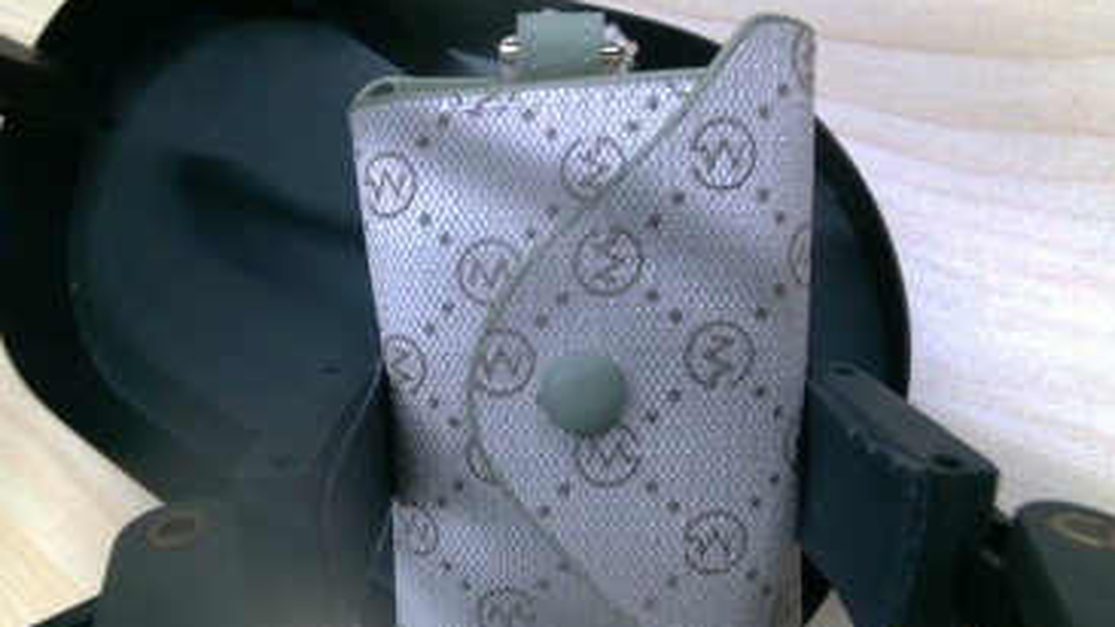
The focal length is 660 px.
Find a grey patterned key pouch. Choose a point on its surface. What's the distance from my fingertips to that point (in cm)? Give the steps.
Where the fingertips would meet: at (575, 394), depth ≈ 11.2 cm
Grey patterned key pouch: at (589, 202), depth ≈ 7.4 cm
Ahead = object depth - fingertip depth = 7.4 - 11.2 = -3.8 cm
Right of the fingertips ≈ -0.1 cm
Down from the fingertips ≈ -2.4 cm
Straight-line distance = sqrt(ahead^2 + right^2 + down^2) = sqrt((-3.8)^2 + (-0.1)^2 + (-2.4)^2) = 4.5 cm
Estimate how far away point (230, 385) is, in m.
0.215
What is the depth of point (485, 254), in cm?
7.7
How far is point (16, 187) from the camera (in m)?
0.238
